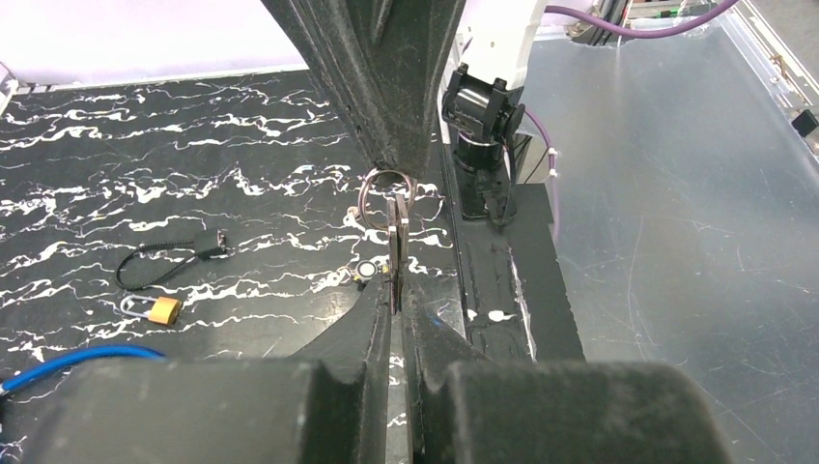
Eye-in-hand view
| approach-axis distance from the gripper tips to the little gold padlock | 6.1 inches |
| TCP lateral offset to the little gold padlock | 10.8 inches to the left |
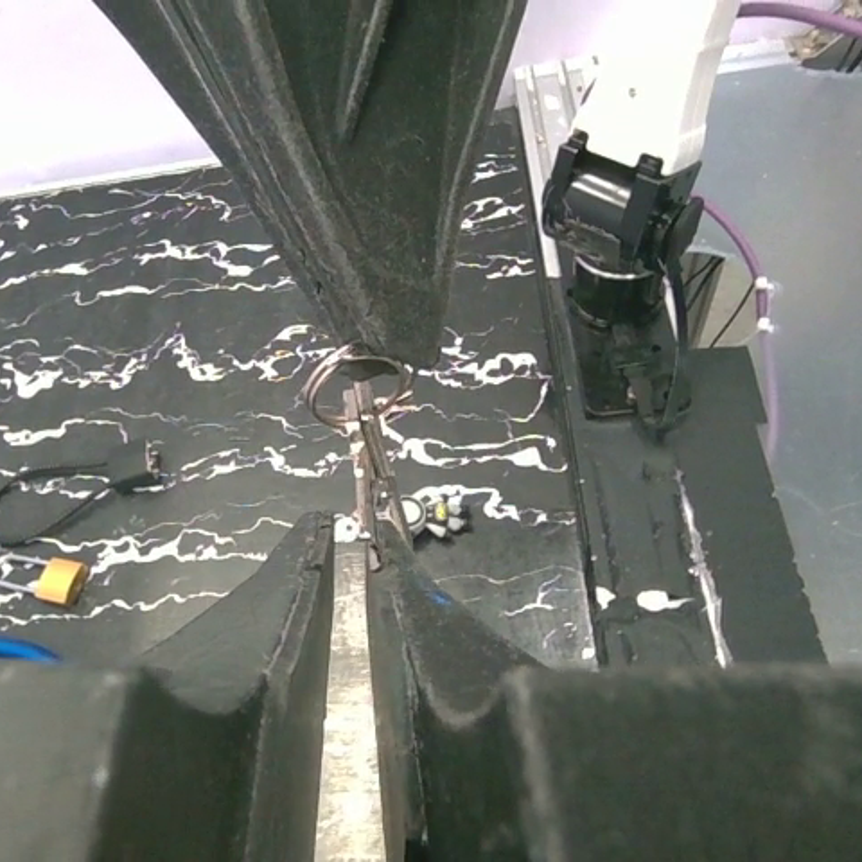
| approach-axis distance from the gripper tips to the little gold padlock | 7.3 inches |
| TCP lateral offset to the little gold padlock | 7.8 inches to the left |
